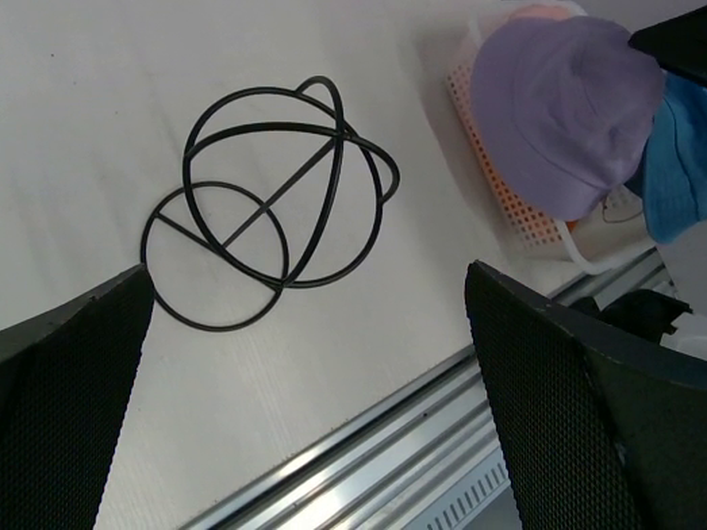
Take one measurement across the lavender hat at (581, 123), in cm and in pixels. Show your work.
Real size ≈ 21.6 cm
Edge pixels: (498, 31), (629, 176)
Size in the image = √((629 - 498)² + (176 - 31)²) = 195 px
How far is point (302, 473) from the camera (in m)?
0.476
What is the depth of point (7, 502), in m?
0.079
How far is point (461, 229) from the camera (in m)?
0.658
